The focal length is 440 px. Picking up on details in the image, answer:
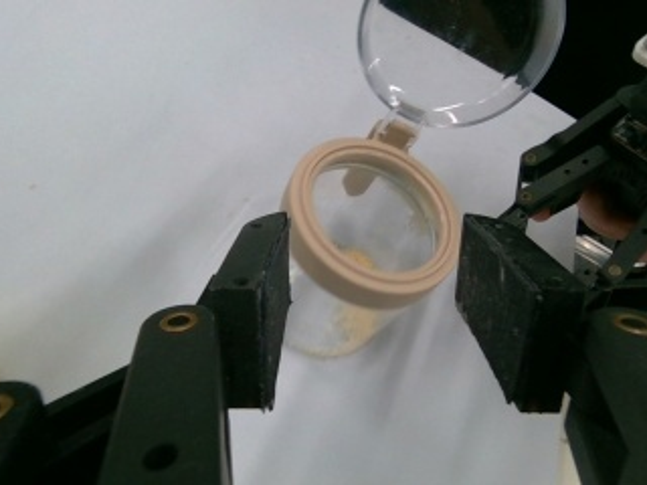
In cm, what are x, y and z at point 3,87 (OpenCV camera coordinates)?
(-19.4, -9.4, 26.7)

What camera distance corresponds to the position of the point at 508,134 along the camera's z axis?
40.2 centimetres

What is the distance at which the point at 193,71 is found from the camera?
0.322m

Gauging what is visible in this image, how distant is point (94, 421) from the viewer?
0.215 feet

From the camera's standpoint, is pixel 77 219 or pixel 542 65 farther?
pixel 77 219

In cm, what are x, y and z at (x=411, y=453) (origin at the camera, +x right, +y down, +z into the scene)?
(4.7, 11.4, 23.4)

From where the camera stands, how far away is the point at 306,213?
17.5 centimetres

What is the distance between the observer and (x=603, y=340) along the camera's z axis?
0.064 meters

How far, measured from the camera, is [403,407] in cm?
24.5

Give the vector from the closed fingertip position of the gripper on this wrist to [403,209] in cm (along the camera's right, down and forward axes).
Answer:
(2.8, -1.9, 11.0)

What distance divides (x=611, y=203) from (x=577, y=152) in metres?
0.036

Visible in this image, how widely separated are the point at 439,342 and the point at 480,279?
194 mm

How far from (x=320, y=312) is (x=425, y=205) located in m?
0.092

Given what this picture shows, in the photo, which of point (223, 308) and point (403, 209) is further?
point (403, 209)

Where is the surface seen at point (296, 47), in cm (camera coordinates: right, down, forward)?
(-2.3, -16.6, 37.2)

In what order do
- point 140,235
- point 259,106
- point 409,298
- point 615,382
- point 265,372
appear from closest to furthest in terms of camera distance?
point 615,382
point 265,372
point 409,298
point 140,235
point 259,106

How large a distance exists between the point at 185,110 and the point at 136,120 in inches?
1.30

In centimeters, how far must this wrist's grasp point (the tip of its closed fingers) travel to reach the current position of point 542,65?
12.6

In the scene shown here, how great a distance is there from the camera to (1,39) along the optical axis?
0.285m

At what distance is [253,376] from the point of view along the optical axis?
3.04 inches

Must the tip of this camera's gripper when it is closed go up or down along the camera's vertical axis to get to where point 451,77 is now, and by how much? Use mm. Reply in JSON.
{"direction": "up", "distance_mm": 75}

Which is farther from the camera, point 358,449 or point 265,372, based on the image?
point 358,449

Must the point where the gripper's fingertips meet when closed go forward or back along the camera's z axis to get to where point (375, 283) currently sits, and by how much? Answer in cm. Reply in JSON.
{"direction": "forward", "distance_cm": 5.7}

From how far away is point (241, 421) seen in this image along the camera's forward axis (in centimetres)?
21.6

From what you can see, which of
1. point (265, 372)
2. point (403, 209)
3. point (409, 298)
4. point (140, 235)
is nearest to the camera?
point (265, 372)

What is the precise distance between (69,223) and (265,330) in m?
0.206
